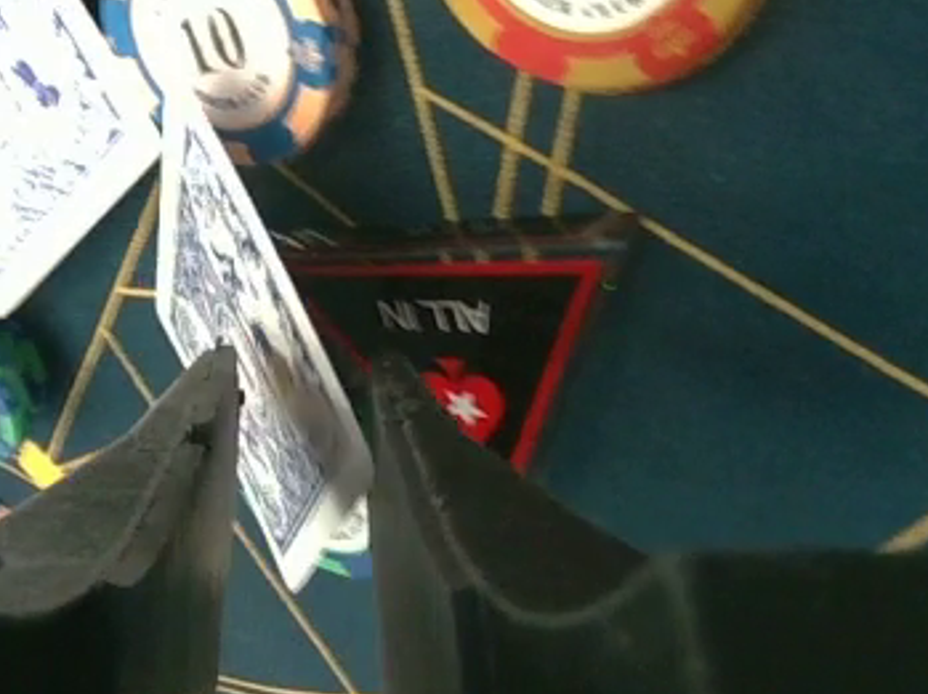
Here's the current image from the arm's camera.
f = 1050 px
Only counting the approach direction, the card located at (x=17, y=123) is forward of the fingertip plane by 0.06 m.
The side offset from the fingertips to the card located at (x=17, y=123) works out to 0.05 m left.
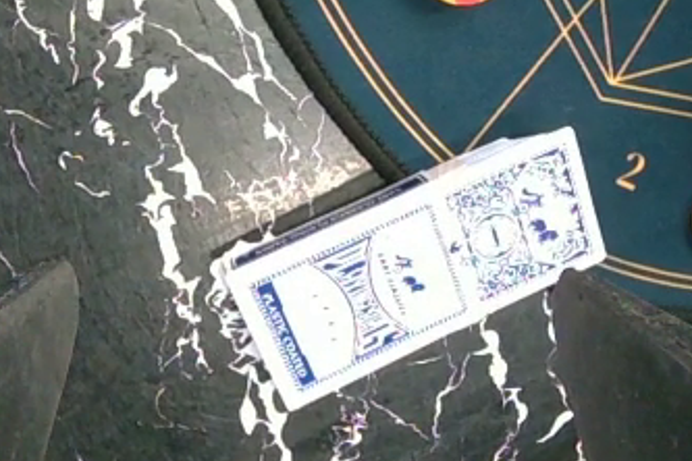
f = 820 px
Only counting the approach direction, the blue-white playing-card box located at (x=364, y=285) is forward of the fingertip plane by 0.10 m.
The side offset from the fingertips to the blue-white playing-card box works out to 0.02 m right.
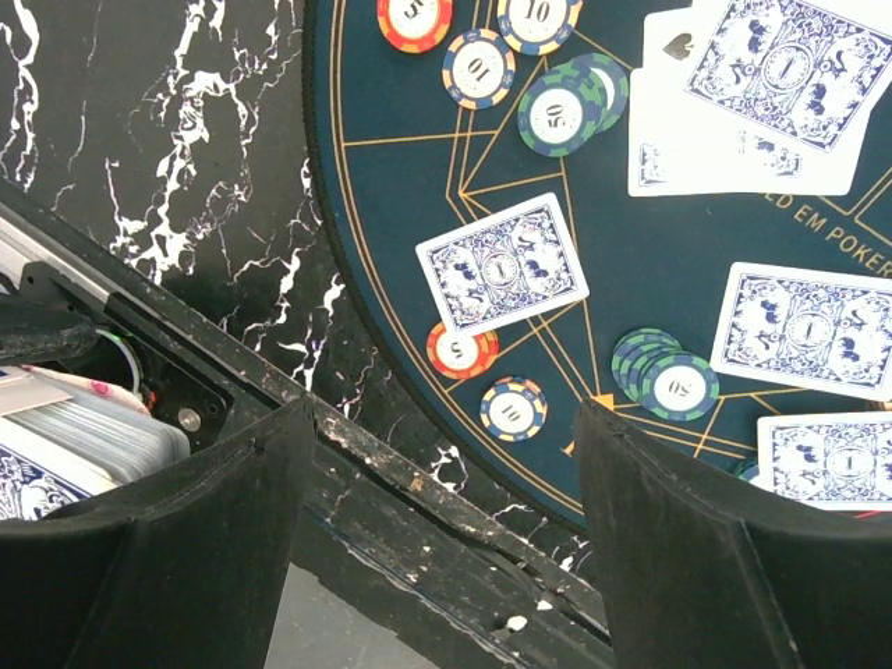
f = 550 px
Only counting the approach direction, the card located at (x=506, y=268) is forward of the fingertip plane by 0.16 m.
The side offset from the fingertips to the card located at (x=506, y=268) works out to 0.04 m right.
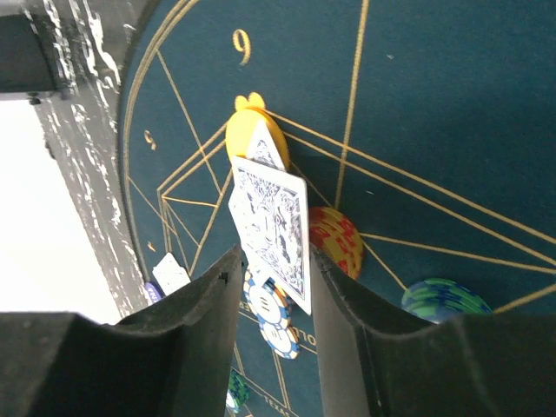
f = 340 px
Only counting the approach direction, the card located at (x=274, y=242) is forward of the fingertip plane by 0.02 m.
